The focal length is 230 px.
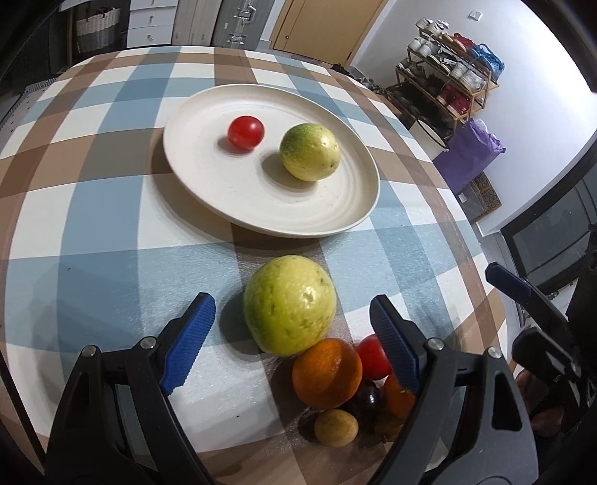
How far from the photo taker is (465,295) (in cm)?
27.2

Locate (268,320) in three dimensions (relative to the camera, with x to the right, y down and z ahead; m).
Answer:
(-0.013, 0.047, 0.119)

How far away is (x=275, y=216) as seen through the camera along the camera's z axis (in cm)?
20.4

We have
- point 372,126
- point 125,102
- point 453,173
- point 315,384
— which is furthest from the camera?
point 453,173

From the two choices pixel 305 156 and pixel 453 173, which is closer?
pixel 305 156

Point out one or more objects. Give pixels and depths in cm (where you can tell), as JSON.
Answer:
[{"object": "guava", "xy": [289, 304], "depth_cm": 12.0}, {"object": "plate", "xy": [231, 187], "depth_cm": 20.9}, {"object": "table", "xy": [93, 239]}]

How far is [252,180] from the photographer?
0.729 feet

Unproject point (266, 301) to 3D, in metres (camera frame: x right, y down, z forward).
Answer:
(-0.014, 0.037, 0.121)

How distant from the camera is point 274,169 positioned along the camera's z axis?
0.240 metres

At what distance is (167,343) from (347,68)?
3851mm

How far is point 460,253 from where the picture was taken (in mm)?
317

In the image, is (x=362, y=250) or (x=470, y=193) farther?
(x=470, y=193)

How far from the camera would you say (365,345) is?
0.507ft

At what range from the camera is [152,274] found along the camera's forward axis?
0.484 ft

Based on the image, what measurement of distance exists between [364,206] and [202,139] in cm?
19.1

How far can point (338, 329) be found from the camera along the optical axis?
0.592ft

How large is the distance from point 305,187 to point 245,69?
331 millimetres

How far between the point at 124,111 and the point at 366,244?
35.4cm
